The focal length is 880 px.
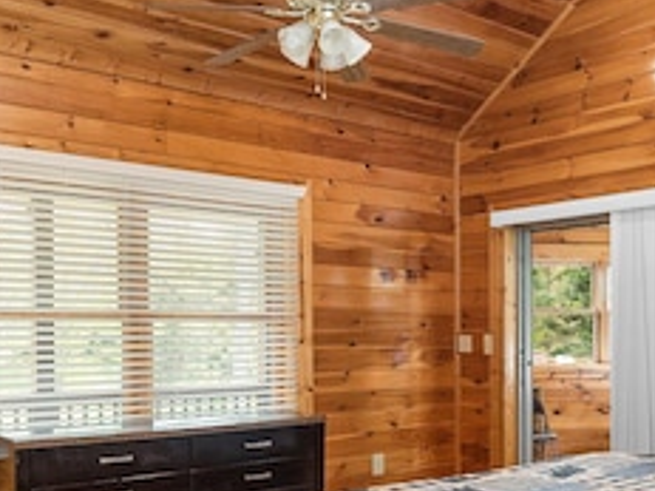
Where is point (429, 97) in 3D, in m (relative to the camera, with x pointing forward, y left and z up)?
(5.37, -0.63, 0.88)

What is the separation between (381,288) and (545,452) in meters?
1.97

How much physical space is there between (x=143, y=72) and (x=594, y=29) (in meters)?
2.45

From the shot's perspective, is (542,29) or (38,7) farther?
(542,29)

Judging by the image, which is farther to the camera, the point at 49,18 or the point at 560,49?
the point at 560,49

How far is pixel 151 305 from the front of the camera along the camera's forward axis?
4.50 meters

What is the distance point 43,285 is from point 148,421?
85 cm

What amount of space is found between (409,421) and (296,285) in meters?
1.21

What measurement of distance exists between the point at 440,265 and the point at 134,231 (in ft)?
6.85

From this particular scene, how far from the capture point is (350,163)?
5.30 metres

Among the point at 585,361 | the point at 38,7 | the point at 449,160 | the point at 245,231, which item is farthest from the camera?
the point at 585,361

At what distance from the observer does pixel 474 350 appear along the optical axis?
18.1 ft

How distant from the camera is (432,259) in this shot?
18.5ft

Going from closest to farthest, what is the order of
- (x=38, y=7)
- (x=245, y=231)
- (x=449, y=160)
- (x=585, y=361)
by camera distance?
(x=38, y=7) → (x=245, y=231) → (x=449, y=160) → (x=585, y=361)

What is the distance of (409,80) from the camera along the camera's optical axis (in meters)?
5.17

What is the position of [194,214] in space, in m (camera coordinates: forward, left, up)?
(4.68, 0.69, 0.15)

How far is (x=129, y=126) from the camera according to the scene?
14.8ft

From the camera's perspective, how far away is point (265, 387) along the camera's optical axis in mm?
4886

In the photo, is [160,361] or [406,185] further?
[406,185]

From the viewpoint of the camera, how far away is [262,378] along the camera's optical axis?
4880mm

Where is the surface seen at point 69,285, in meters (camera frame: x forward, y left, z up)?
(4.26, 1.21, -0.20)

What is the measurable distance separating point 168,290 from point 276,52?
4.46ft

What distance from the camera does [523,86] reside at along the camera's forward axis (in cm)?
532
